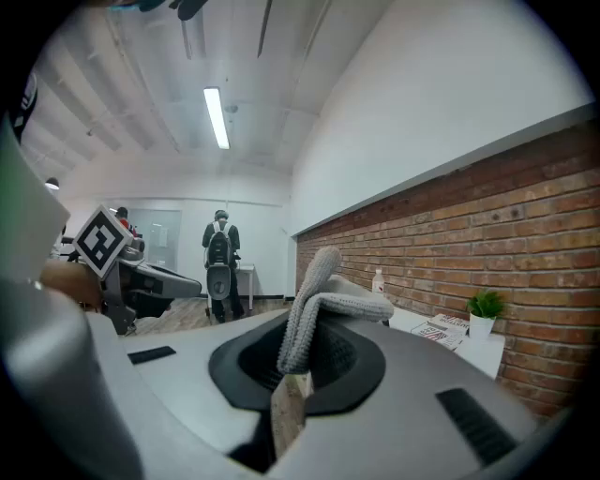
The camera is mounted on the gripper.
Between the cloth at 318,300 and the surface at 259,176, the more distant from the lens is the surface at 259,176.
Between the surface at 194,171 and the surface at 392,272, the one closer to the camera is the surface at 392,272.
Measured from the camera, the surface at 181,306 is two hundred two centimetres away.
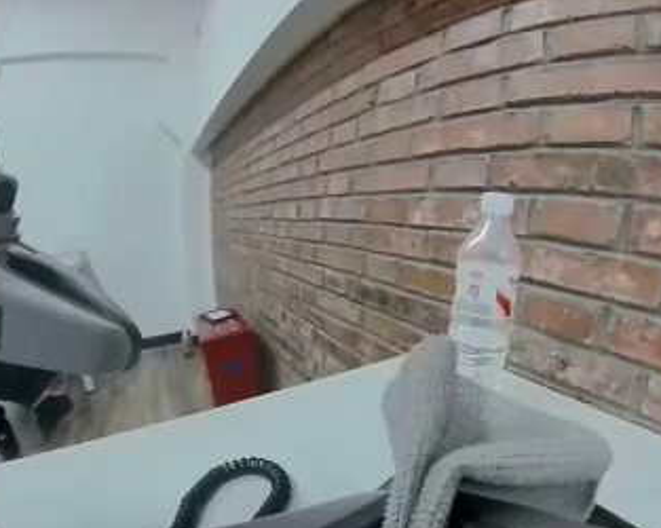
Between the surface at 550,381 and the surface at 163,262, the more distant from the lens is the surface at 163,262.
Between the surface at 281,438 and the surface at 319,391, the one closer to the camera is the surface at 281,438.
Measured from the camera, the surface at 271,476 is twenty-one centimetres away.
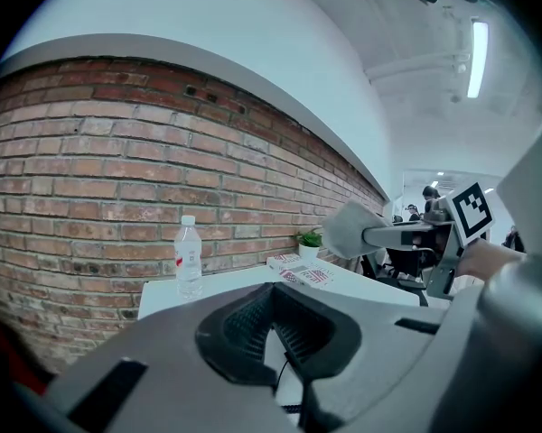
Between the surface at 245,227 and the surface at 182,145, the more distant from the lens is the surface at 245,227.
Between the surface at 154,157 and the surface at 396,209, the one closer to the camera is the surface at 154,157.
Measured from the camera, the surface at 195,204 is forty centimetres away.
